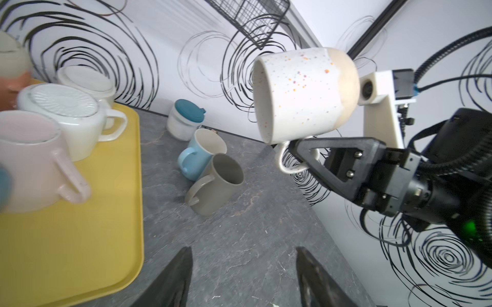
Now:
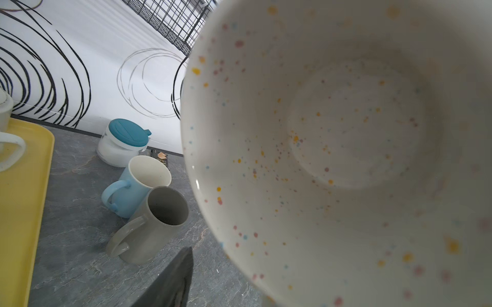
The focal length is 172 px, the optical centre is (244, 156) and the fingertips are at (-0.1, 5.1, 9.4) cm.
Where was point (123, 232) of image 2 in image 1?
[197, 186]
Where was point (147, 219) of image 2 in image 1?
[213, 177]
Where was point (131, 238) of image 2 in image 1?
[200, 193]
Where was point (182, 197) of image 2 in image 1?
[237, 163]
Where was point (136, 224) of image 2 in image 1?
[205, 180]
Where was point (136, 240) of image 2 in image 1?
[204, 195]
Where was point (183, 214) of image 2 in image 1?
[239, 176]
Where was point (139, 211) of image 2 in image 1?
[206, 171]
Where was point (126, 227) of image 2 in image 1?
[199, 182]
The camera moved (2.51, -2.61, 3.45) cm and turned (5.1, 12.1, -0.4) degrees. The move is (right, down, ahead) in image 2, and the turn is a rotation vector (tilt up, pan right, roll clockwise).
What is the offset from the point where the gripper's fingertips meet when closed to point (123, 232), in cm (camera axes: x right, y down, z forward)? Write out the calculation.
In image 1: (197, 186)
Lens distortion: small
With the camera's turn undone = (197, 186) rotated by (-5.1, -12.1, 0.4) degrees = (153, 205)
Parallax in x = 153 − 123 = 30 px
Pixels from centre = 153 − 244 = -91 px
Depth = (focal length × move right − pixels from centre × move ahead) ÷ parallax = (172 × 2.51 − (-91) × 3.45) ÷ 30 = (431.72 − (-313.95)) ÷ 30 = 745.67 ÷ 30 = 24.9 cm
Right of the camera ≈ -17.6 cm
Down from the camera ≈ 10.4 cm
Offset = (right, down, depth) − fingertips = (-17.6, 10.4, 24.9) − (-0.1, 5.1, 9.4) = (-17.5, 5.3, 15.5) cm
Is that point where the fingertips would close? no
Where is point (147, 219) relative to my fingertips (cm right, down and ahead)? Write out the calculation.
In image 1: (213, 177)
Lens distortion: small
With the camera's turn undone = (213, 177) rotated by (-5.1, -12.1, 0.4) degrees = (172, 194)
Parallax in x = 172 − 147 = 25 px
Pixels from centre = 172 − 244 = -72 px
Depth = (focal length × move right − pixels from centre × move ahead) ÷ parallax = (172 × 2.51 − (-72) × 3.45) ÷ 25 = (431.72 − (-248.4)) ÷ 25 = 680.12 ÷ 25 = 27.2 cm
Right of the camera ≈ -15.3 cm
Down from the camera ≈ 9.3 cm
Offset = (right, down, depth) − fingertips = (-15.3, 9.3, 27.2) − (-0.1, 5.1, 9.4) = (-15.2, 4.2, 17.8) cm
Is that point where the fingertips would close? no
